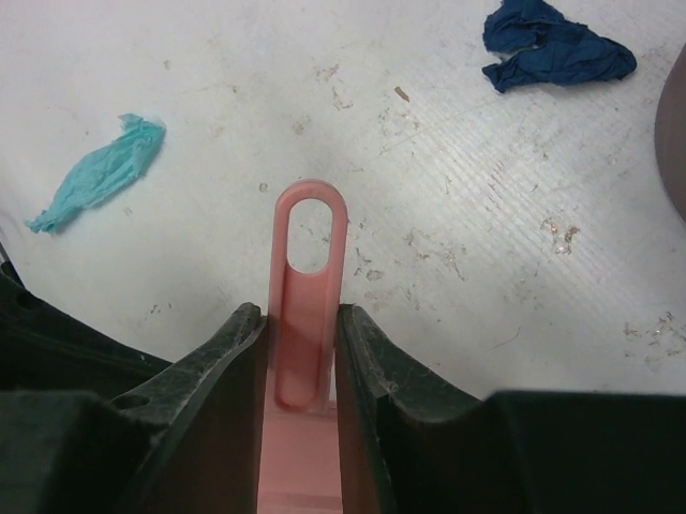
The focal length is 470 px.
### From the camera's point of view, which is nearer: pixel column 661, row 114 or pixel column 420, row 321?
pixel column 661, row 114

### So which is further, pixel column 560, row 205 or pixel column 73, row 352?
pixel column 560, row 205

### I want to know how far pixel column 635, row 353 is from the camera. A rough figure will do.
approx. 10 in

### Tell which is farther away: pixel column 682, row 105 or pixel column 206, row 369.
pixel column 682, row 105

